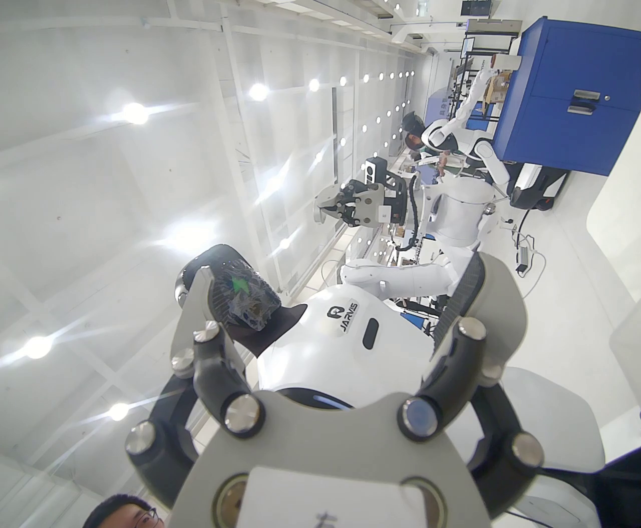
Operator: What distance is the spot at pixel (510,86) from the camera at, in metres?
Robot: 1.36 meters
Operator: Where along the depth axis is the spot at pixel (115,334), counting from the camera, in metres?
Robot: 2.95 meters
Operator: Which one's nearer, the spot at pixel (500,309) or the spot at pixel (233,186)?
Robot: The spot at pixel (500,309)
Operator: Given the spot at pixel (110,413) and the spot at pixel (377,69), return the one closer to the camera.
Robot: The spot at pixel (110,413)
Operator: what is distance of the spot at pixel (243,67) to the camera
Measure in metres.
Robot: 3.77 meters
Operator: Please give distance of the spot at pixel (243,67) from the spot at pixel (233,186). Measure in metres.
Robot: 1.95 meters
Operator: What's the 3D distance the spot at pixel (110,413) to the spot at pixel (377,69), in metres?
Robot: 9.63 meters
